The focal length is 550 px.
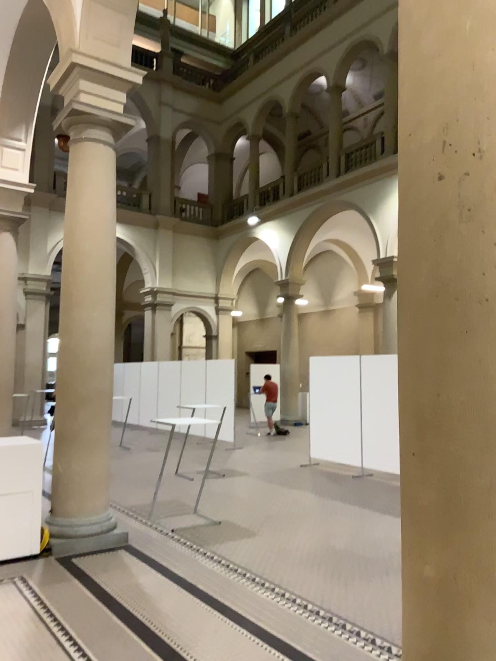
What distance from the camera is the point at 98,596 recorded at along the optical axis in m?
3.86

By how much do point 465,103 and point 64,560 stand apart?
4.41 m

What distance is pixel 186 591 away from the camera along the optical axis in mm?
3982

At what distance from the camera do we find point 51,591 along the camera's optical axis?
3.93m

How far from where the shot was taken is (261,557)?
465 centimetres

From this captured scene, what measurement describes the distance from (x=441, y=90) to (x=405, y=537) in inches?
61.8

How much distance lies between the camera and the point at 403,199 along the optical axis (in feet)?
6.72

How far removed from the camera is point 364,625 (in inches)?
138

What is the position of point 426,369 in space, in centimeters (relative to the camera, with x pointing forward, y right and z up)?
(192, 62, -16)

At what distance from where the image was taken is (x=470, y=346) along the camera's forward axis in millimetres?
1765

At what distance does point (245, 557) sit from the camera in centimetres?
466

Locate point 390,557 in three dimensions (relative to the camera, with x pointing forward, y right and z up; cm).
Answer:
(466, 121, -198)

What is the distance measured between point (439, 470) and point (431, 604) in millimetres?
443

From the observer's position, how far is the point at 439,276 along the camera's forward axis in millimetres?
1894

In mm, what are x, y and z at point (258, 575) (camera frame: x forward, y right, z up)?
(4273, 88, -1954)
